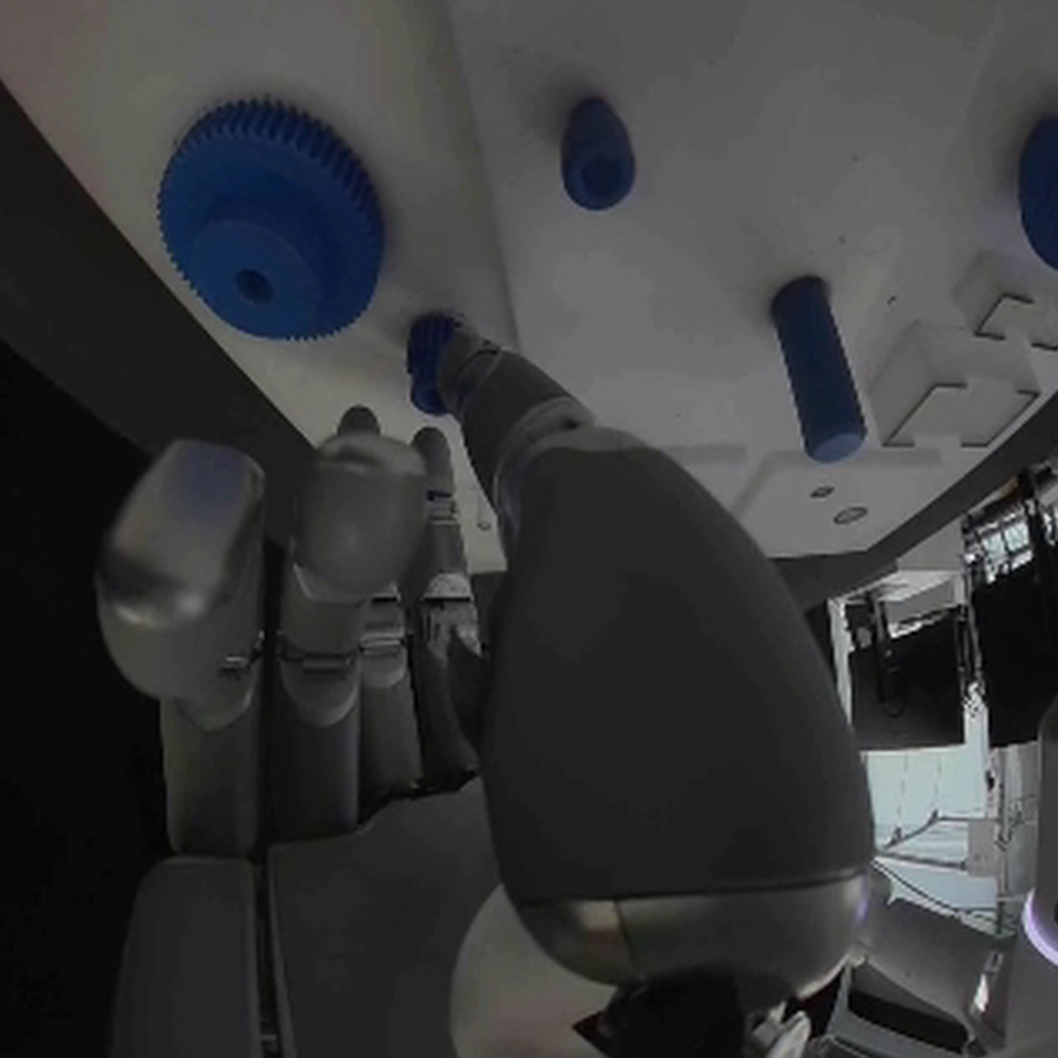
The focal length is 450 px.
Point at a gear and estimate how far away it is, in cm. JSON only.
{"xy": [268, 218], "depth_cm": 8.4}
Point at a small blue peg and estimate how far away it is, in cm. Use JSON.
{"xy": [428, 348], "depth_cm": 13.2}
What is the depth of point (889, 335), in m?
0.12
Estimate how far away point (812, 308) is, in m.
0.09
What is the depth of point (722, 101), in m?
0.06
